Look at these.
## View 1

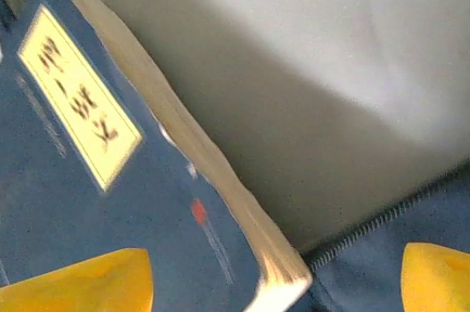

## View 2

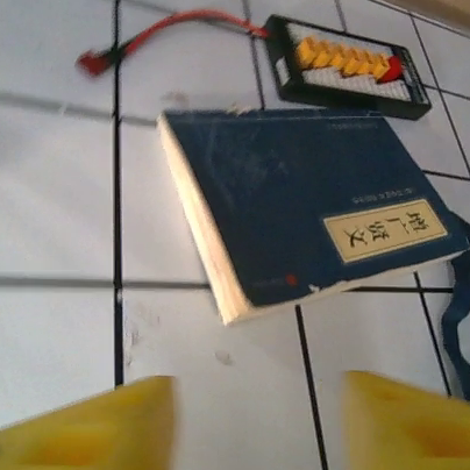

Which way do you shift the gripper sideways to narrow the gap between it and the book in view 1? left
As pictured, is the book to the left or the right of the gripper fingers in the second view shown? right
